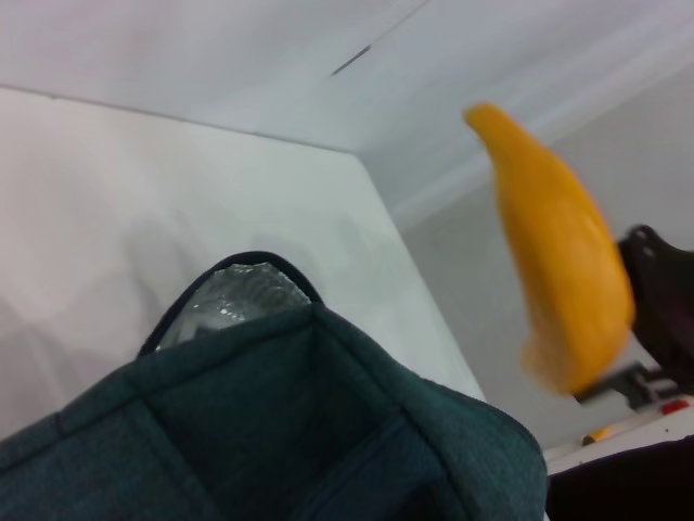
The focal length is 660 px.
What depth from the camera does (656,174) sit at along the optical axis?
132.6 centimetres

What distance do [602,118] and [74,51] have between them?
1.161 meters

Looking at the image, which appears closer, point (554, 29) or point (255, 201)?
point (255, 201)

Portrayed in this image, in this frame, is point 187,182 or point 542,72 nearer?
point 187,182

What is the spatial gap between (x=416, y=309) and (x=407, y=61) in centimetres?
30.1

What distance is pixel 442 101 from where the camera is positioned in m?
0.819

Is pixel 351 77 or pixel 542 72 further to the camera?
pixel 542 72

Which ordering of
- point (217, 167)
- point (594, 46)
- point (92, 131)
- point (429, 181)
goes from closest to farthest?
point (92, 131) < point (217, 167) < point (594, 46) < point (429, 181)

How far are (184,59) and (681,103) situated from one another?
112.7 cm

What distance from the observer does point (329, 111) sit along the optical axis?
69.0cm

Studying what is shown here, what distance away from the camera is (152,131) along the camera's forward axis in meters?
0.519

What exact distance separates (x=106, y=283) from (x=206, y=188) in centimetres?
16.4

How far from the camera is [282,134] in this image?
0.692m

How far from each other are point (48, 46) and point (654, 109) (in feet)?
3.974

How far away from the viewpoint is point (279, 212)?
631 mm

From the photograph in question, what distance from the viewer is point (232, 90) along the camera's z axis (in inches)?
21.64

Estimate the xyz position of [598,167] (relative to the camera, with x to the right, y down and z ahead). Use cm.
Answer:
(52.5, -19.5, 135.5)

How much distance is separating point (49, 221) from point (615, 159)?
1.211 meters

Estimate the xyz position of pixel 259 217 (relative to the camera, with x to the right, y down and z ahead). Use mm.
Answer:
(-73, -41, 595)

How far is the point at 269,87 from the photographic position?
22.57 inches

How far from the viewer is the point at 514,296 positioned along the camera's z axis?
1.466 metres

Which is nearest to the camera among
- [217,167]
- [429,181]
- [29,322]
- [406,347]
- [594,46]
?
[29,322]

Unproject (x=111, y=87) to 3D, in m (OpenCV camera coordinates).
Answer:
(-0.159, -0.123, 0.464)
